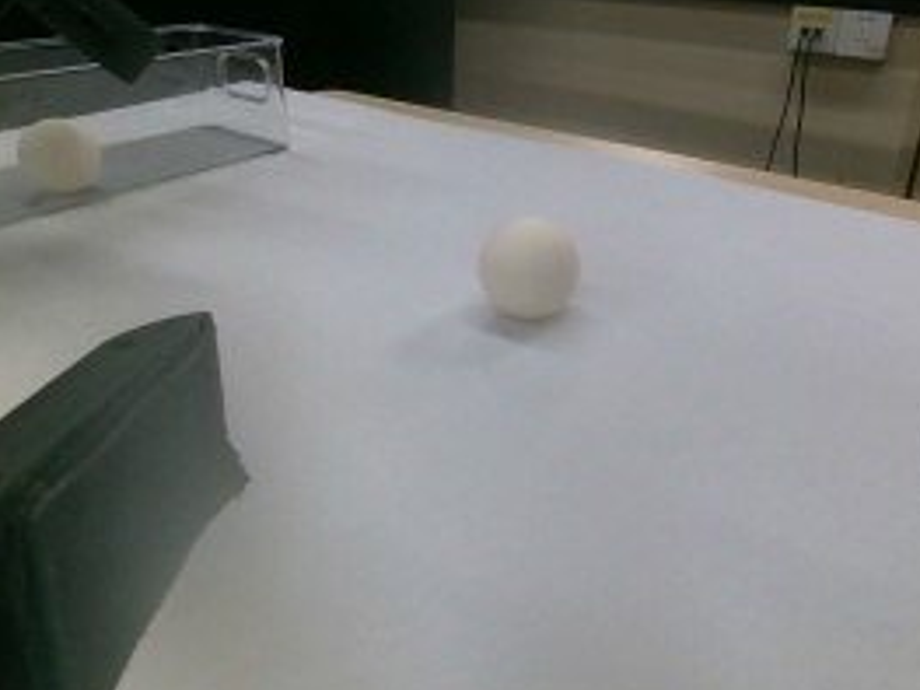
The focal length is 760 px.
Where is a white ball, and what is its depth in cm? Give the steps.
Pixel: (529, 253)
Opposite edges: (480, 267), (578, 267)
Size in pixels = 578 − 480 = 98 px
Physical size ≈ 3.7 cm
Distance from the camera = focal length × physical size / size in pixels = 760 × 3.7 / 98 = 28.7 cm
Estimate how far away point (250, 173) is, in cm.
46.3
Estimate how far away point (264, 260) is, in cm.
35.1
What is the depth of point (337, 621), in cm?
17.5
